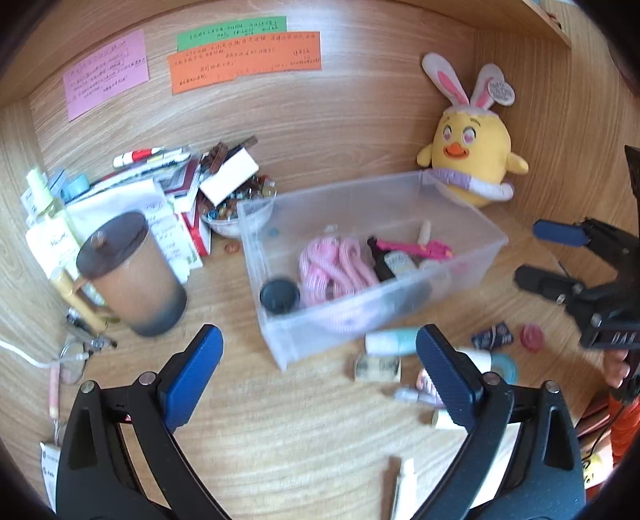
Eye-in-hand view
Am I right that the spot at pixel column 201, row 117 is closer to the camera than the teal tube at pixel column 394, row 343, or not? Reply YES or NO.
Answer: NO
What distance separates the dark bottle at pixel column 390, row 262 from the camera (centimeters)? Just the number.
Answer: 23.0
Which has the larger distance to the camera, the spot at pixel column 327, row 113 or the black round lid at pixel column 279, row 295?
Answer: spot at pixel column 327, row 113
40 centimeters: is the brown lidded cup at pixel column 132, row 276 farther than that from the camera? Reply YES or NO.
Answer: NO
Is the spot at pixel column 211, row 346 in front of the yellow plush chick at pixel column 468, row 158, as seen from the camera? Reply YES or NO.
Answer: YES
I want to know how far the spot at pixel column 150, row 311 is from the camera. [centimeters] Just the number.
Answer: 19.6
